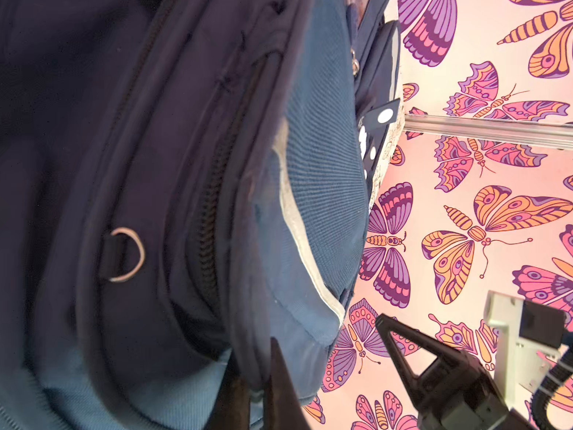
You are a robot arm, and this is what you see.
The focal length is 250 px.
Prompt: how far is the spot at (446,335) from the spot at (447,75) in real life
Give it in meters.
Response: About 0.574 m, straight-line.

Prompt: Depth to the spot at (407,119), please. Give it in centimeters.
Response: Roughly 80.5 cm.

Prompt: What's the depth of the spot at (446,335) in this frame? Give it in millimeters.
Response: About 653 mm.

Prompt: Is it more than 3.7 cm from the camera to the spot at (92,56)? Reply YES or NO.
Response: YES.

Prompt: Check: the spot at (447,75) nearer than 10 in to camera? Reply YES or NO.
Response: NO.

